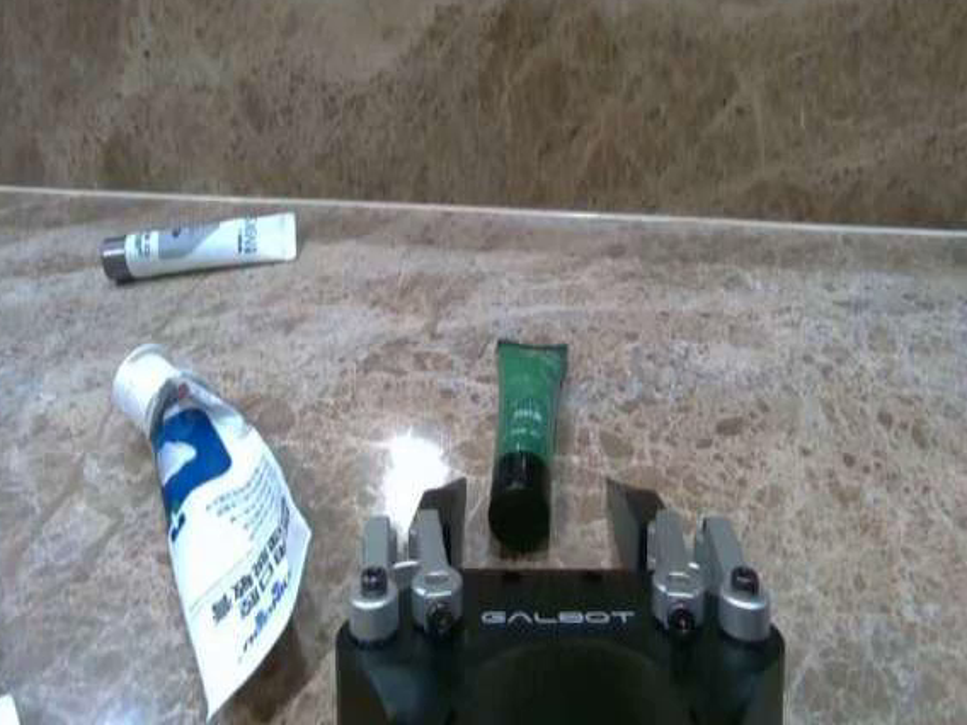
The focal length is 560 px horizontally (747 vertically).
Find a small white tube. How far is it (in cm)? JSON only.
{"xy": [242, 240], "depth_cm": 36.7}
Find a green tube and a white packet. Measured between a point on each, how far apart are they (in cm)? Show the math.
Green tube: at (530, 368), depth ≈ 26.6 cm
White packet: at (239, 533), depth ≈ 20.6 cm
Difference in the image plane ≈ 11.9 cm
Depth difference = 26.6 − 20.6 = 6.0 cm
Total distance = √(difference in the image plane² + depth difference²) = √(11.9² + 6.0²) = 13.3 cm
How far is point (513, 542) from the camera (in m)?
0.215
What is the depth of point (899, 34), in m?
0.334
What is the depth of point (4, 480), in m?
0.246
